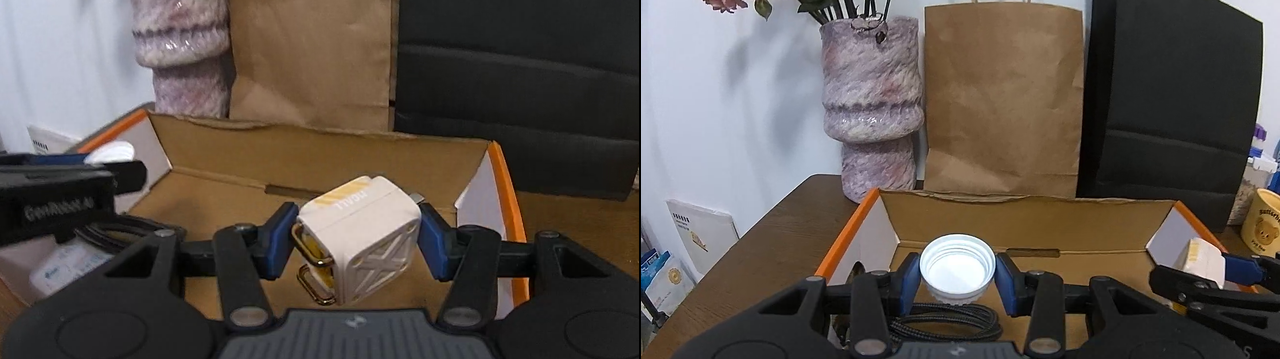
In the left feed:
### I need the width of the cream cube-shaped case at (360, 225).
4.4 cm

### Estimate the distance between the camera and the white packet at (65, 265).
16.3 cm

